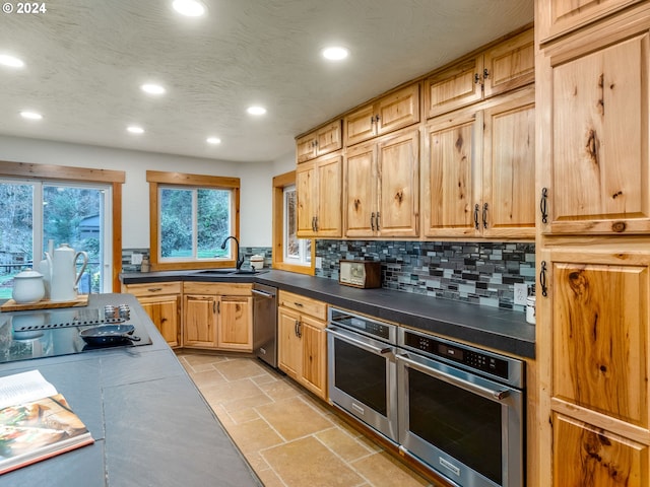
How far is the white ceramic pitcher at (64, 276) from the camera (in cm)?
223.0
